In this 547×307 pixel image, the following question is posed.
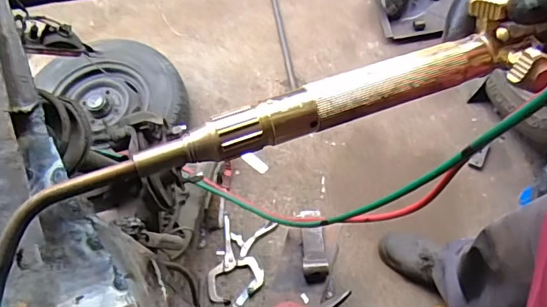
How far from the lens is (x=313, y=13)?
177.5 centimetres

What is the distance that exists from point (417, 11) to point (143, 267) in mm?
1613

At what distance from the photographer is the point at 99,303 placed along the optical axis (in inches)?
18.12

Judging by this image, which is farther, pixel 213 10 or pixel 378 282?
pixel 213 10

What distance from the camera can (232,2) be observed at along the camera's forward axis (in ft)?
6.162

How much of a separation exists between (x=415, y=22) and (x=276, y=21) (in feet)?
1.771

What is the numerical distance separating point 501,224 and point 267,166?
89.4 centimetres

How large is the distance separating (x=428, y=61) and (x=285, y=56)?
4.932 ft

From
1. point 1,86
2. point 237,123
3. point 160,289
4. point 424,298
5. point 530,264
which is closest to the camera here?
point 237,123

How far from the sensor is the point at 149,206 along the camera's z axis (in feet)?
3.413

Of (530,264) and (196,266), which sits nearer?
(530,264)

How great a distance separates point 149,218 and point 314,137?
0.681 m

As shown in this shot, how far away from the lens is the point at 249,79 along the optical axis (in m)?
1.670

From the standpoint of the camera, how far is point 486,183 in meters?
1.491

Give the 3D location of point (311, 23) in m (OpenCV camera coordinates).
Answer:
(0.149, -0.499, 1.762)

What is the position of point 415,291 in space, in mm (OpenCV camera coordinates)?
(405, 394, 1305)

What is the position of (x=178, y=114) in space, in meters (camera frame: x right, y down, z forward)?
(-0.295, -0.122, 1.453)

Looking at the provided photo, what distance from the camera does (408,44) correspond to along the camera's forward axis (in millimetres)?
1714

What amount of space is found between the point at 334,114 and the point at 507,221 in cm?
57.2

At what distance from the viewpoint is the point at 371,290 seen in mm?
1306

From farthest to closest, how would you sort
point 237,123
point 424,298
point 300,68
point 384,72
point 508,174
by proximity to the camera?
point 300,68, point 508,174, point 424,298, point 384,72, point 237,123

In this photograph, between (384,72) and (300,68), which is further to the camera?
(300,68)

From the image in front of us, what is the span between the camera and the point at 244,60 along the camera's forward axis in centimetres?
172.2
